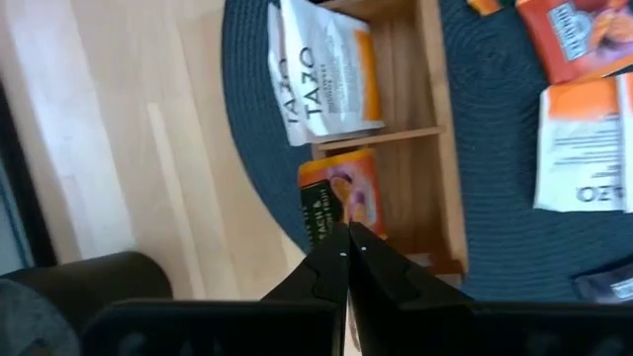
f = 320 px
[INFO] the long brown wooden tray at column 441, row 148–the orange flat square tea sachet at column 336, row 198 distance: 63 millimeters
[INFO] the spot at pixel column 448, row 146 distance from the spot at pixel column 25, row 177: 373 millimeters
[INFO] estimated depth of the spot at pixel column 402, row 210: 225 millimeters
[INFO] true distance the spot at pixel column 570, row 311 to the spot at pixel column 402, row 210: 193 millimeters
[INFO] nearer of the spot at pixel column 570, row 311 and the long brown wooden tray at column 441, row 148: the spot at pixel column 570, row 311
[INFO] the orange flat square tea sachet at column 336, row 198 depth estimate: 178 millimeters
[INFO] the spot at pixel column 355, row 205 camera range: 185 millimeters
